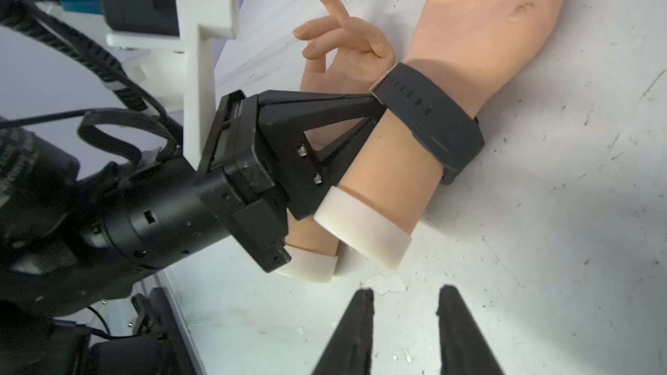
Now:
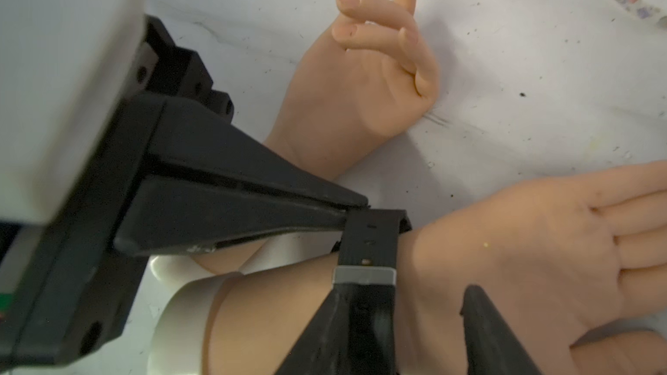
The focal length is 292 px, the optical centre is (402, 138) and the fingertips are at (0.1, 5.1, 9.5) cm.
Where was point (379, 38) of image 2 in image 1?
[333, 38]
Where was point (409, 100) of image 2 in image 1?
[376, 64]
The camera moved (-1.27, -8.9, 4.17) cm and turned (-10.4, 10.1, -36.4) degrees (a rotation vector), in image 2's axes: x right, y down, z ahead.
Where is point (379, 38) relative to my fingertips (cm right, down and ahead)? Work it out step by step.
In image 1: (333, 38)
Lens distortion: small
Corrected for the turn = (333, 38) rotated by (10.4, -10.1, 36.4) degrees = (373, -70)
Parallax in y = -70 − 38 = -108 px
Pixels from centre = -70 − 138 = -208 px
Depth = (focal length × move down − pixels from centre × move ahead) ÷ parallax = (292 × (-8.9) − (-208) × 4.17) ÷ (-108) = (-2598.8 − (-867.36)) ÷ (-108) = -1731.44 ÷ (-108) = 16.0 cm
Right of the camera ≈ -1.2 cm
Down from the camera ≈ -5.1 cm
From the fingertips = (right, down, depth) − fingertips = (-1.2, -5.1, 16.0) − (0.1, 5.1, 9.5) = (-1.3, -10.2, 6.5) cm
Would closing now pinch that exact spot? no
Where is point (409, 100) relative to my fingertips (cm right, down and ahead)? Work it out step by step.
In image 1: (376, 64)
Lens distortion: small
Corrected for the turn = (376, 64) rotated by (10.4, -10.1, 36.4) degrees = (394, -12)
Parallax in y = -12 − 100 = -112 px
Pixels from centre = -12 − 138 = -150 px
Depth = (focal length × move down − pixels from centre × move ahead) ÷ parallax = (292 × (-8.9) − (-150) × 4.17) ÷ (-112) = (-2598.8 − (-625.5)) ÷ (-112) = -1973.3 ÷ (-112) = 17.6 cm
Right of the camera ≈ 0.4 cm
Down from the camera ≈ -2.1 cm
From the fingertips = (right, down, depth) − fingertips = (0.4, -2.1, 17.6) − (0.1, 5.1, 9.5) = (0.3, -7.2, 8.1) cm
Would closing now pinch that exact spot? no
